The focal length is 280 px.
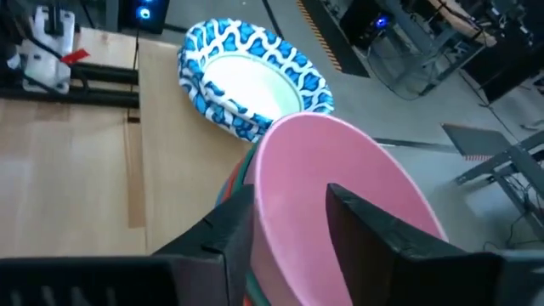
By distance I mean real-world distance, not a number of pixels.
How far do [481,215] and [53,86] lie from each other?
2900mm

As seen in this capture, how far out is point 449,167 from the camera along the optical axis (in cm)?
252.8

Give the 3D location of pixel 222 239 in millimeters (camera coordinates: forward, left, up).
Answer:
(64, 11, -21)

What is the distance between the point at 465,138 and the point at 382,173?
347.8 cm

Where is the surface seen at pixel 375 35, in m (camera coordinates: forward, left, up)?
(3.132, -1.197, 1.320)

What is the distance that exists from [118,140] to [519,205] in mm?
2934

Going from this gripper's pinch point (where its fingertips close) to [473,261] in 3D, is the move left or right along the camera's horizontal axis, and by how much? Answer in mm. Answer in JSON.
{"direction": "right", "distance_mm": 18}

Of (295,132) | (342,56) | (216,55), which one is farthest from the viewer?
(342,56)

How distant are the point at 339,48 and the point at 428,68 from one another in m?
1.071

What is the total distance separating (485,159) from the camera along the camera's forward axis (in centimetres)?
291.0

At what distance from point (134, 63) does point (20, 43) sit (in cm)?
16.3

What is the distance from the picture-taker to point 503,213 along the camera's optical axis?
8.088ft

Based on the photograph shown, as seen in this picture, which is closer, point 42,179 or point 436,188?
point 42,179

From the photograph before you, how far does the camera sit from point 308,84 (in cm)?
36.2

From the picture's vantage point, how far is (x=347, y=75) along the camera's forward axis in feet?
8.901

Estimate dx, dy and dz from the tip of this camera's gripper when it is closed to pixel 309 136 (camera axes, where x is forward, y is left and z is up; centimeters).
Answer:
(8.6, -1.7, 2.9)

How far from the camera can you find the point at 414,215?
0.188m

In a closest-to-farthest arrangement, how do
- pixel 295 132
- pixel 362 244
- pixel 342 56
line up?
pixel 362 244 < pixel 295 132 < pixel 342 56

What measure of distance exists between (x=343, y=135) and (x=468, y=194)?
2808 millimetres

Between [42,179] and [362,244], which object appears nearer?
[362,244]

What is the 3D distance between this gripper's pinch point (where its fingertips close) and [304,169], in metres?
0.094

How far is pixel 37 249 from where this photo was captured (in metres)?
0.297

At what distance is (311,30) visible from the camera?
2.948 m

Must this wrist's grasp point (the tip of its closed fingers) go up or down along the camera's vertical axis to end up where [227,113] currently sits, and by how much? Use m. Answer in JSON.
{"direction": "up", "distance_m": 0.053}

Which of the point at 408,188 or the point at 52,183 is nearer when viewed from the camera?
the point at 408,188

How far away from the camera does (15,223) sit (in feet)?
0.986

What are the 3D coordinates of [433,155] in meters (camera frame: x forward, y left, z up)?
(2.524, -1.498, -0.040)
